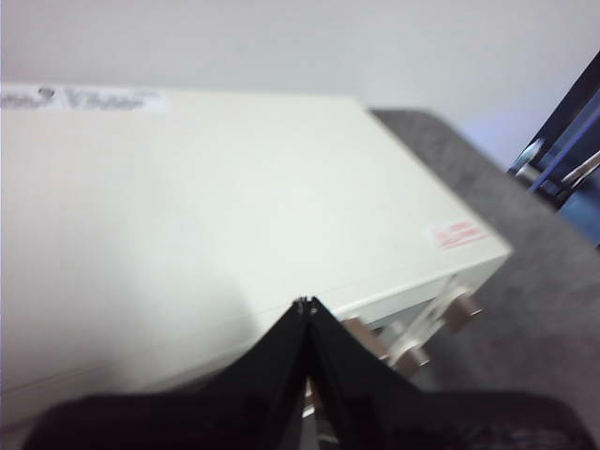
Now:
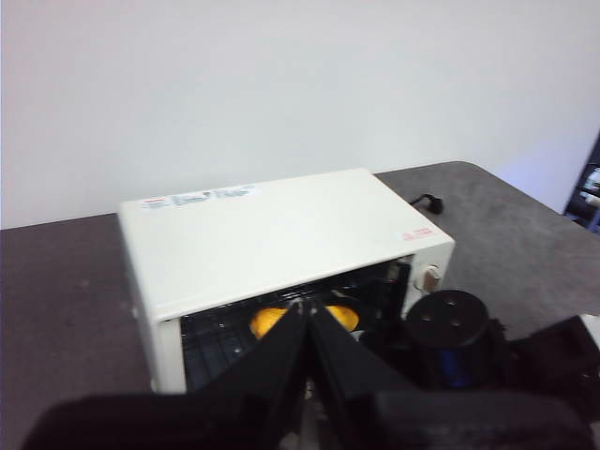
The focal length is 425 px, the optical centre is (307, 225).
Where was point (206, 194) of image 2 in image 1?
[46, 94]
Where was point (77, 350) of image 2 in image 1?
out of view
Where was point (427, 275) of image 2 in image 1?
[455, 304]
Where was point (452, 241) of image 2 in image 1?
[508, 253]
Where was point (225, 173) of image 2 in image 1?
[113, 67]
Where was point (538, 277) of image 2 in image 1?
[520, 276]
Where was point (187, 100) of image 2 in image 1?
out of view
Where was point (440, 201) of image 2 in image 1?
hidden
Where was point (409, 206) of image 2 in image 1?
[432, 177]
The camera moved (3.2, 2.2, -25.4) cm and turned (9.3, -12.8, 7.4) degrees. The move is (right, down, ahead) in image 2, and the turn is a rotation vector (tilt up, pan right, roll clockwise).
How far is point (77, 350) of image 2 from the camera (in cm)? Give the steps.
In image 1: out of view, so can't triangulate
Depth by eye ≈ 56.5 cm
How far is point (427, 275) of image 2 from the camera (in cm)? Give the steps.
In image 1: (455, 304)
Lens distortion: small
Corrected for the turn = (455, 304) rotated by (-9.3, 12.8, -7.4) degrees = (598, 362)
Disparity in x = 598 − 427 = 171 px
Pixels from centre = 598 − 307 = 291 px
Depth = (focal length × move right − pixels from centre × move ahead) / disparity = (425 × 3.2 − 291 × (-25.4)) / 171 = (1360 − (-7391.4)) / 171 = 8751.4 / 171 = 51.2 cm
